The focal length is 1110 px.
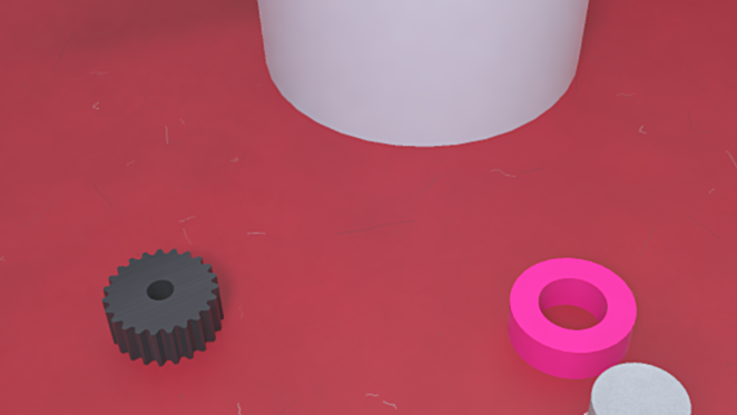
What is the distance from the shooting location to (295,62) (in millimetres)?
621

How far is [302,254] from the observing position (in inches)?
22.19

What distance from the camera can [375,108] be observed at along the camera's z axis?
0.608 metres

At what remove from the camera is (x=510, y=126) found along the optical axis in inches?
24.71

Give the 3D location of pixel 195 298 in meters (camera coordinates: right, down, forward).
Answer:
(-0.080, 0.042, 0.513)

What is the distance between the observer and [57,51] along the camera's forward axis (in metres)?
0.694

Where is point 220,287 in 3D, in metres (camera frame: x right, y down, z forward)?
(-0.073, 0.040, 0.548)

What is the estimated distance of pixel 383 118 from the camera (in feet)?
2.007

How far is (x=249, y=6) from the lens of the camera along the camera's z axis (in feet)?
2.383

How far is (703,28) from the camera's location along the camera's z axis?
69.8cm

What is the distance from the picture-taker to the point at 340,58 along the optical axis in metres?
0.593
